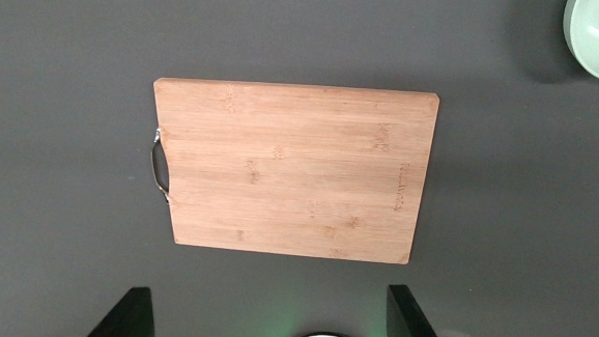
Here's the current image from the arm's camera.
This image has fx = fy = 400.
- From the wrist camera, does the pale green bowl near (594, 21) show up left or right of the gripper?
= right
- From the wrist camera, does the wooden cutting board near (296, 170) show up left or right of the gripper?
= right
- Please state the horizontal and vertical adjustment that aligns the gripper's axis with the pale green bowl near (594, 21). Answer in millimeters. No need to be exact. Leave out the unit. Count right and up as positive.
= 307, 179
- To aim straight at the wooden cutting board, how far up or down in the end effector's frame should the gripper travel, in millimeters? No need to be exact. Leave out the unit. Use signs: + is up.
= 19
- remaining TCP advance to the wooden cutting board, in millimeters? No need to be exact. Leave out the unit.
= 340
